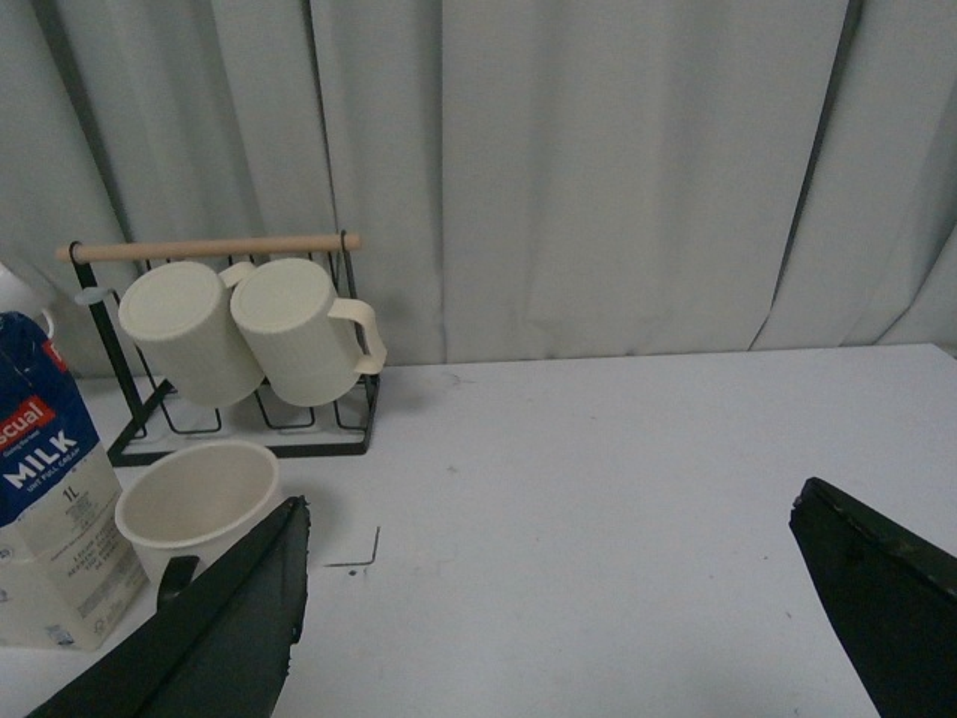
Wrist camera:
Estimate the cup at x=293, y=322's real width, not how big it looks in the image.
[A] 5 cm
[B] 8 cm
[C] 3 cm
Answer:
B
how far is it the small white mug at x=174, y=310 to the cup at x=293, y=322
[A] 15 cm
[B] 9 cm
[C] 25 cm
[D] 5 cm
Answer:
B
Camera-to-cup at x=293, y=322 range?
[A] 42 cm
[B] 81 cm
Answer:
A
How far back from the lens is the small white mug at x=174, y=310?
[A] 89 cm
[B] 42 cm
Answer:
B
